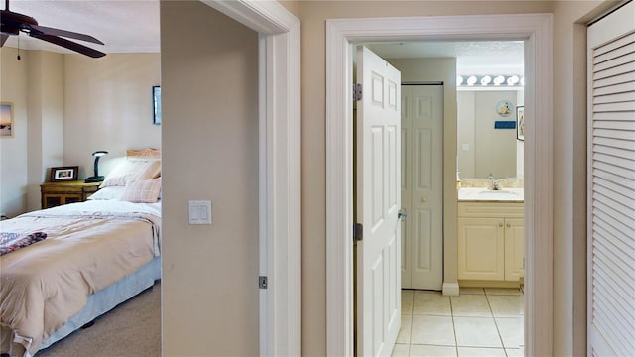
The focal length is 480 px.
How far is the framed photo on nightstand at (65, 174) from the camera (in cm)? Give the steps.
Edge pixels: (49, 174), (78, 173)
Physical size: about 36.1 cm
Size in the image = sqrt((78 - 49)^2 + (174 - 173)^2) = 29 px
Depth = focal length * physical size / size in the image = 480 * 36.1 / 29 = 597.5 cm
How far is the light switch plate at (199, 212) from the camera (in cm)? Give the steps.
Edge pixels: (187, 212), (211, 212)
Physical size: about 9.8 cm
Size in the image = 211 - 187 = 24 px
Depth = focal length * physical size / size in the image = 480 * 9.8 / 24 = 196.0 cm
